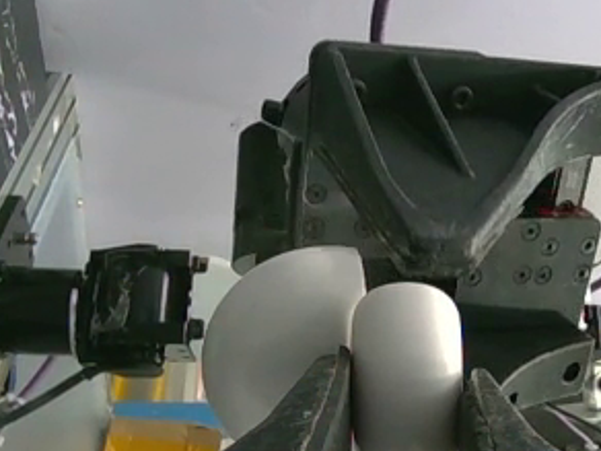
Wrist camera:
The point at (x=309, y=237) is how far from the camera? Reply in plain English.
Looks like 22.9 cm.

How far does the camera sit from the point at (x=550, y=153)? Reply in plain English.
Roughly 19.6 cm.

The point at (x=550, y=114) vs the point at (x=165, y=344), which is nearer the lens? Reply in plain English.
the point at (x=550, y=114)

